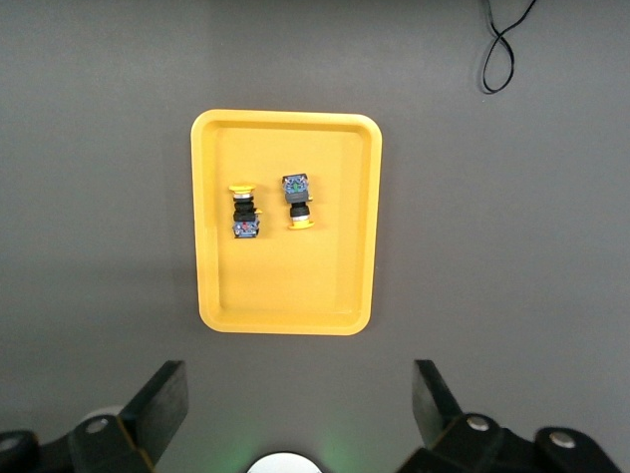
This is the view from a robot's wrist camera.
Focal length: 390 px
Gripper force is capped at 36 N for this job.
Input: Calculate the distance from the surface at (157, 308) to the surface at (343, 440). Give it in m.
Output: Approx. 0.40 metres
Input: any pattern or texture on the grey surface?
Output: No, it looks plain, with just some soft shading and a faint green glow near the bottom.
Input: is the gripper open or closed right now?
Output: Open, fingers spread apart
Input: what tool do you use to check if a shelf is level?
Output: A spirit level
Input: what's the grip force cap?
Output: The grip force is capped at 36 N.
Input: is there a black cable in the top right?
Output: Yes, a looped one
Input: What's the spatial distance between the surface at (306, 159) and the yellow tray @ (286, 286), in m?
Output: Approx. 0.20 metres
